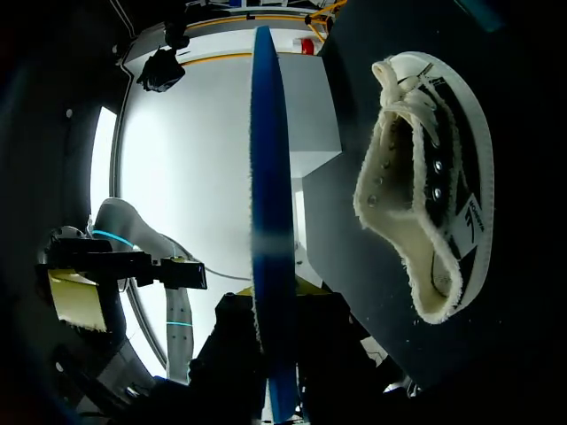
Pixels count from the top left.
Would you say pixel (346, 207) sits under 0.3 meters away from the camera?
no

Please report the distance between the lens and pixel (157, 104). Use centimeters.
134.6 centimeters

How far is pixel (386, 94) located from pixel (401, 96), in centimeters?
1.4 centimeters

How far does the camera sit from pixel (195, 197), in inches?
58.8 inches

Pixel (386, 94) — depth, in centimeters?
11.1 centimeters

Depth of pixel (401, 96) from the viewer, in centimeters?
10.8 centimeters

